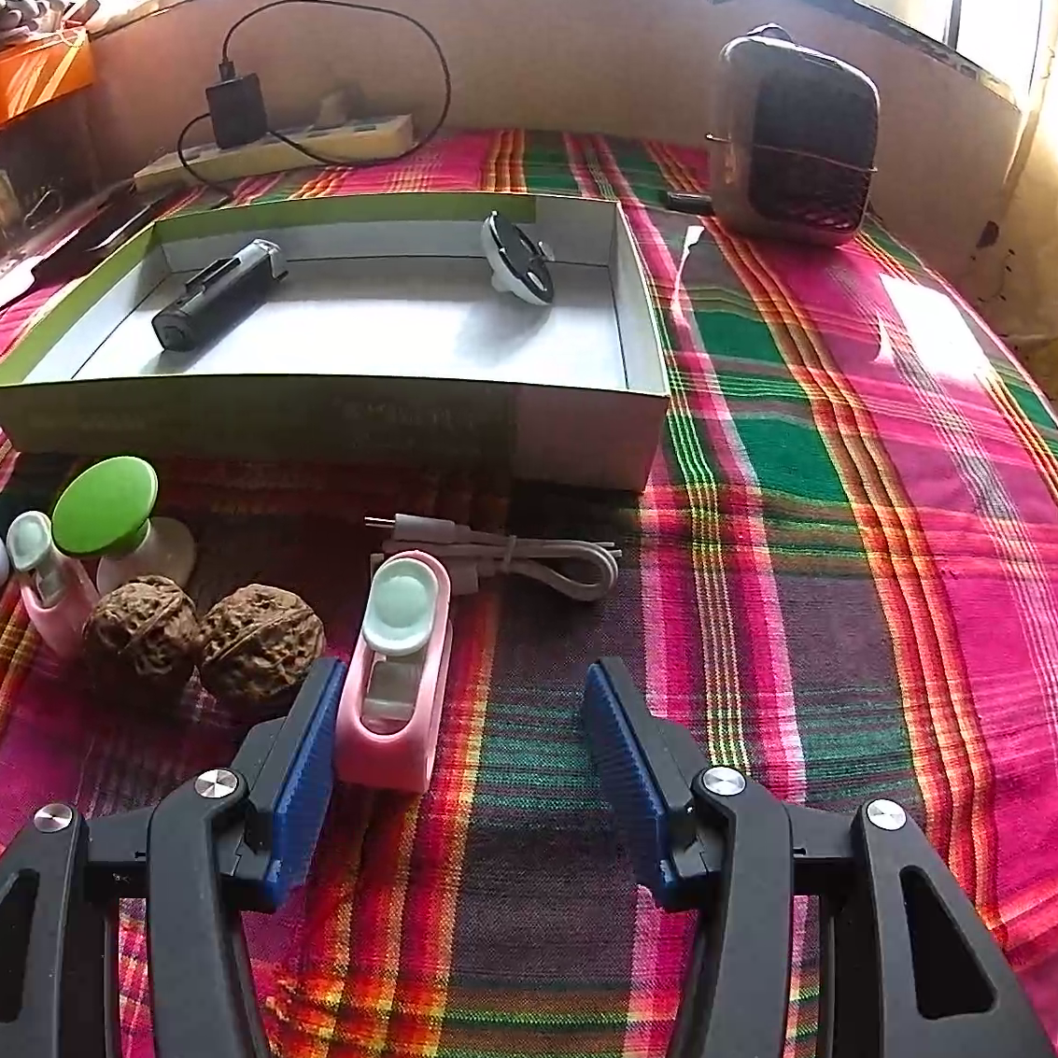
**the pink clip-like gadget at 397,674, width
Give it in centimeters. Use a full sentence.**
The breadth of the pink clip-like gadget at 397,674 is about 1.9 centimeters.

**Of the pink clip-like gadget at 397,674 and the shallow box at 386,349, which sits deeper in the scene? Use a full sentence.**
Of the pink clip-like gadget at 397,674 and the shallow box at 386,349, the one sitting further away is the shallow box.

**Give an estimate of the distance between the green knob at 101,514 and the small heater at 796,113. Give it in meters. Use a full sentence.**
A straight line from the green knob at 101,514 to the small heater at 796,113 would be 0.379 meters long.

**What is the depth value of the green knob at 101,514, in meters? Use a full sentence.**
The green knob at 101,514 lies at roughly 0.125 meters from the camera.

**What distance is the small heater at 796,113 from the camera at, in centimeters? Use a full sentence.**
The distance between the lens and the small heater at 796,113 is 22.2 centimeters.

